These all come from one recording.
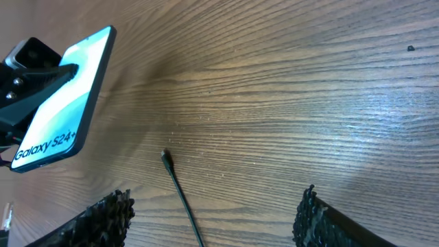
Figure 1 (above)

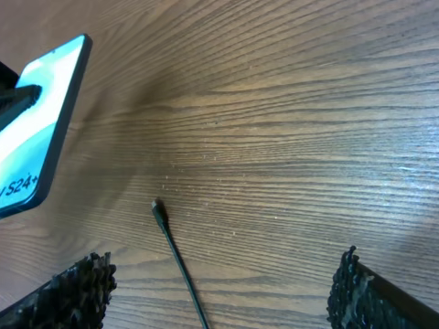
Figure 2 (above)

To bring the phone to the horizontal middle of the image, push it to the right.
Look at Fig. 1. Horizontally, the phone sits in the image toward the left.
